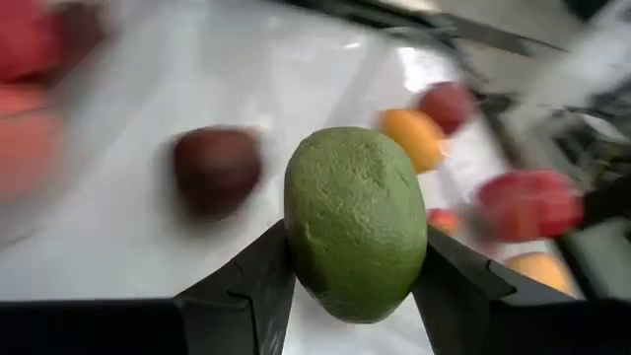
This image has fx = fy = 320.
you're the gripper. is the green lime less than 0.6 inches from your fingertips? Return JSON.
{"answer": false}
